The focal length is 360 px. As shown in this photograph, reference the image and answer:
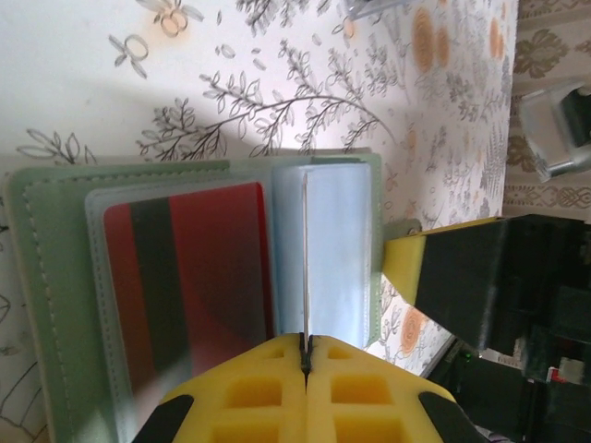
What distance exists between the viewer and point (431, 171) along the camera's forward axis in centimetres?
27.2

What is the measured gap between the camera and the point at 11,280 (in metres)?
0.075

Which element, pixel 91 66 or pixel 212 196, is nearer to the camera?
pixel 91 66

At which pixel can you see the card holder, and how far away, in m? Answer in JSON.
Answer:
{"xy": [54, 278], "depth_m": 0.078}

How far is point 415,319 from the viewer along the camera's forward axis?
275 mm

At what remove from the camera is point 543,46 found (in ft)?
1.737

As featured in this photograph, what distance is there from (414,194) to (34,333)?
0.224 meters

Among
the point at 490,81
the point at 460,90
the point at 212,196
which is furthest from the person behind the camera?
the point at 490,81

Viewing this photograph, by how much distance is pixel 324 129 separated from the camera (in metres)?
0.159

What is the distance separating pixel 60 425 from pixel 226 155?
83 mm

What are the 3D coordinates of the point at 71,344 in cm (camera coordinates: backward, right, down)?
(-8.1, -5.2, 2.8)

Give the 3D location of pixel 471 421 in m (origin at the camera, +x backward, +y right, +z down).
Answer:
(-0.330, 0.160, 0.185)

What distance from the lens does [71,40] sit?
0.260 feet

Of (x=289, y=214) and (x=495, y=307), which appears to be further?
(x=495, y=307)

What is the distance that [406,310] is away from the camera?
259mm

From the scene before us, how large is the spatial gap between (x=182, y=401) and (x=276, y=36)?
0.120m

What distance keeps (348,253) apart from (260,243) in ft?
0.182

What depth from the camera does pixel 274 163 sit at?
0.438 ft
